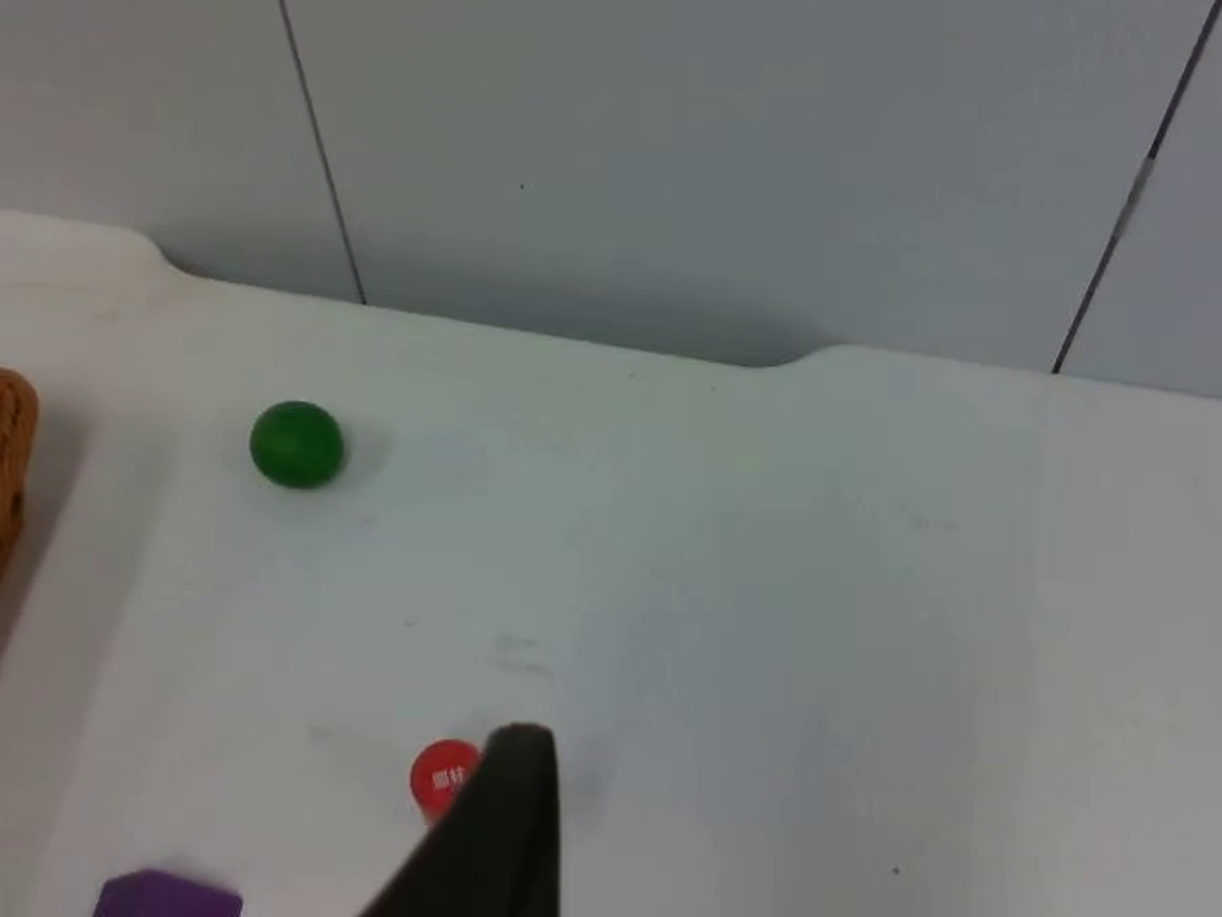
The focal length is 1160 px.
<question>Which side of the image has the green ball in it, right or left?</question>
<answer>left</answer>
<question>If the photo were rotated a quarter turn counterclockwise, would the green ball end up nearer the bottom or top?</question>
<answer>bottom</answer>
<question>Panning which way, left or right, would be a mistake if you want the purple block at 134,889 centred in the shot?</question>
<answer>right</answer>
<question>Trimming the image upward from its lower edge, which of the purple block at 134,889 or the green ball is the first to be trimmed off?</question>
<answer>the purple block</answer>
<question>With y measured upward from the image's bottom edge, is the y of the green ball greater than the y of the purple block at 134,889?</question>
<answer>yes</answer>
